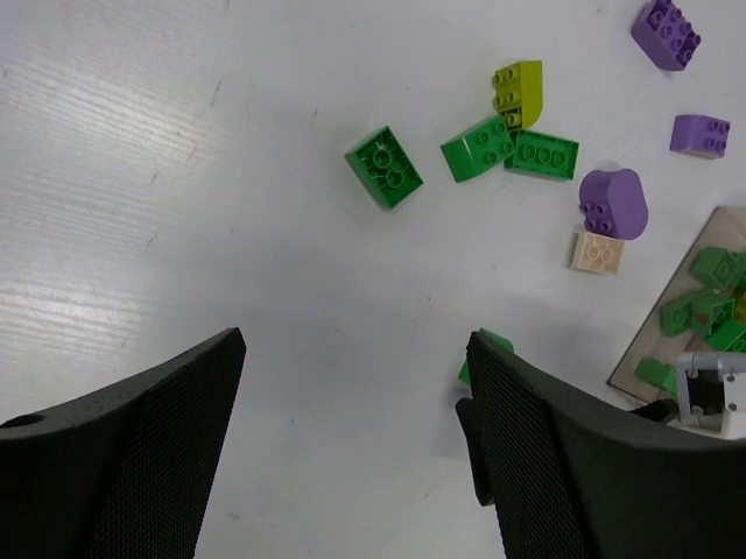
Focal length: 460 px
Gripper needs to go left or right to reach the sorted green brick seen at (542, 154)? right
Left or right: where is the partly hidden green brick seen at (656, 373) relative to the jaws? right
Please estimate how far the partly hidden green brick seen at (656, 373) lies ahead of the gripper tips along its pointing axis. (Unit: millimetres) 138
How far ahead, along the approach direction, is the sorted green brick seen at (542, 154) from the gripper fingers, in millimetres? 238
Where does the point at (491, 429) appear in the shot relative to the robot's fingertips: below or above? below
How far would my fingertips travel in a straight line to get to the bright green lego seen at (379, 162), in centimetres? 19.6
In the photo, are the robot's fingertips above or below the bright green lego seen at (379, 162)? below
